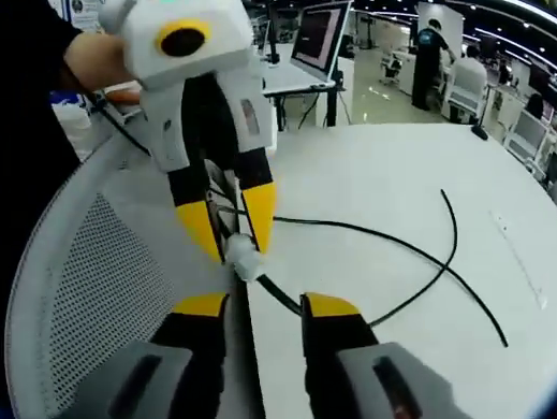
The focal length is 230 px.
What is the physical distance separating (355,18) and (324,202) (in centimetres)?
578.1

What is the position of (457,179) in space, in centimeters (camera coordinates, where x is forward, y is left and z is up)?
(46.2, -47.9, 7.0)

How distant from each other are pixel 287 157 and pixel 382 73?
15.399 ft

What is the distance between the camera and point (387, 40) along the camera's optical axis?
12.001ft

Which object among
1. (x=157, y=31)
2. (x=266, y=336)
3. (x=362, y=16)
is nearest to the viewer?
(x=157, y=31)

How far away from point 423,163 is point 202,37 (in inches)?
23.93

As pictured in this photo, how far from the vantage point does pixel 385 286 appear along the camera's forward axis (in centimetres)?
29.5

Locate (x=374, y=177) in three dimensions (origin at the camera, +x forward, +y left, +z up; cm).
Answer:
(47.1, -21.3, 6.8)

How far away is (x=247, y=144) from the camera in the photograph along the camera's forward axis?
0.438ft

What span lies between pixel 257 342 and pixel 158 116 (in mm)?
265

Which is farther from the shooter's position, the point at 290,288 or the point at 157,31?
the point at 290,288

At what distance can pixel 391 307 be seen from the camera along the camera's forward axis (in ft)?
0.888

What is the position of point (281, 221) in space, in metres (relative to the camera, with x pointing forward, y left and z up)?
(0.393, -0.006, -0.021)

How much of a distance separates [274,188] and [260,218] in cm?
2.0

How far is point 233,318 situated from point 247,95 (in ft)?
0.879

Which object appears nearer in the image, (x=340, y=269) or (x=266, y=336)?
(x=266, y=336)

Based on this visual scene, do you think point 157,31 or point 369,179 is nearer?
point 157,31

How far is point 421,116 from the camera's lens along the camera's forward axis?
8.421ft

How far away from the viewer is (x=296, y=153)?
1.794ft

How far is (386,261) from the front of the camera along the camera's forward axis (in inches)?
12.81

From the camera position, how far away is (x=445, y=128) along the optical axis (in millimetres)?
693

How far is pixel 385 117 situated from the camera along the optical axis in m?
2.480

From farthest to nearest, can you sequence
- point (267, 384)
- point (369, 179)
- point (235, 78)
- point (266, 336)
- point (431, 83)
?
point (431, 83)
point (369, 179)
point (266, 336)
point (267, 384)
point (235, 78)
